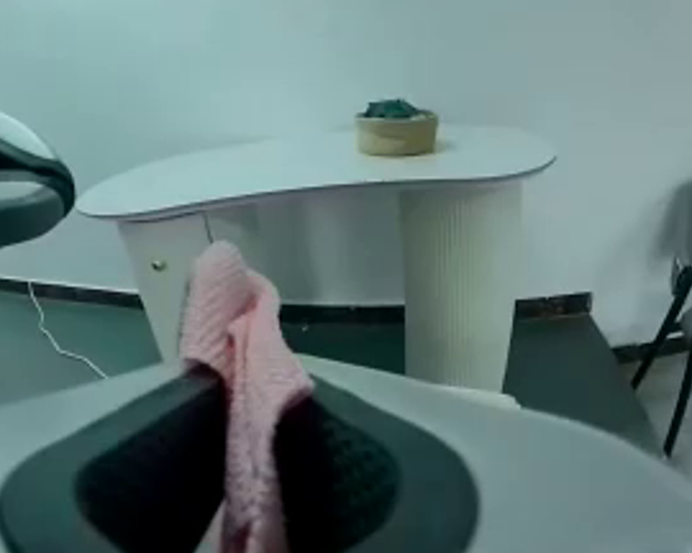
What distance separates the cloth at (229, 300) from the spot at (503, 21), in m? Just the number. 1.26
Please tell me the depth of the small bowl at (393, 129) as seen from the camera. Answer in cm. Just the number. 82
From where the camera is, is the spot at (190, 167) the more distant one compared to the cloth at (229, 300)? Yes.
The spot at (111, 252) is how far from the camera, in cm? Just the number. 159
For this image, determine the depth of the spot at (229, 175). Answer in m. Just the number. 0.91
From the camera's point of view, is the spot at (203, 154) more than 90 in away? No.
